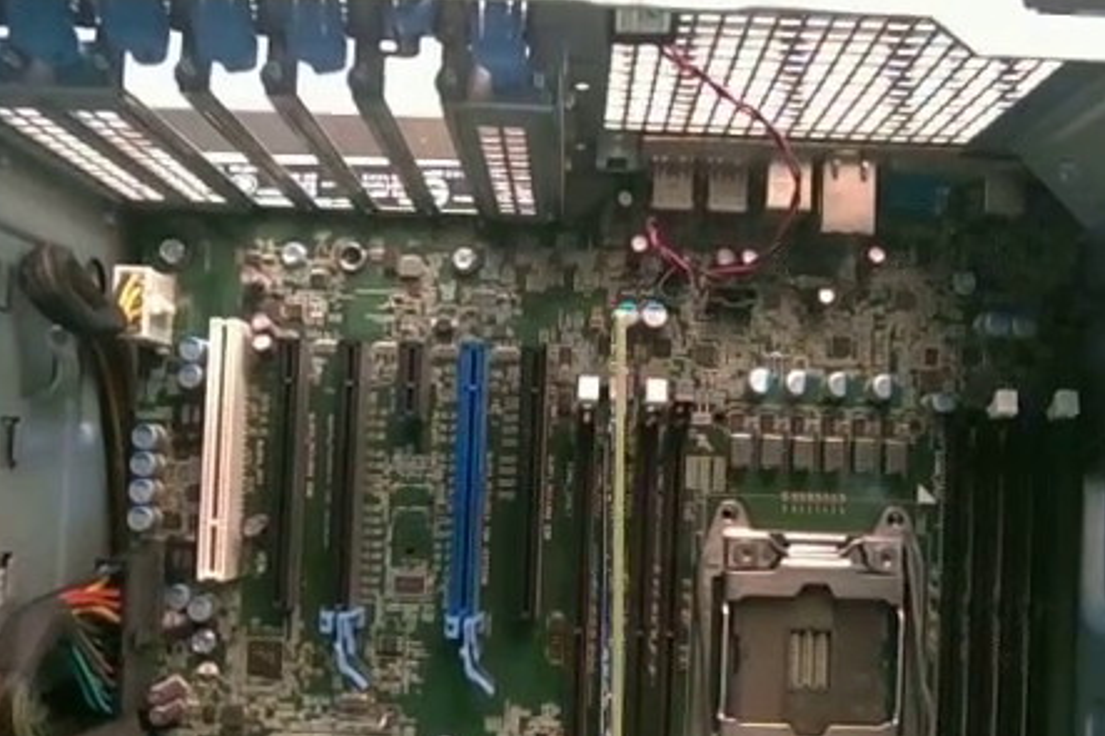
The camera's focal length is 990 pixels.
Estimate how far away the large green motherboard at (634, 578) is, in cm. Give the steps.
Real size ≈ 29.6 cm
Edge pixels: (171, 586), (1046, 571)
Apparent size = √((1046 - 171)² + (586 - 571)²) = 875 px
Distance = focal length × real size / apparent size = 990 × 29.6 / 875 = 33.5 cm
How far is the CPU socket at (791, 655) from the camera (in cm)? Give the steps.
Real size ≈ 7.4 cm
Edge pixels: (705, 653), (922, 659)
Apparent size = √((922 - 705)² + (659 - 653)²) = 217 px
Distance = focal length × real size / apparent size = 990 × 7.4 / 217 = 33.8 cm
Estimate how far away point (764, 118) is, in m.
0.29
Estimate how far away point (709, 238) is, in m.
0.34
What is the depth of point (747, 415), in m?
0.34
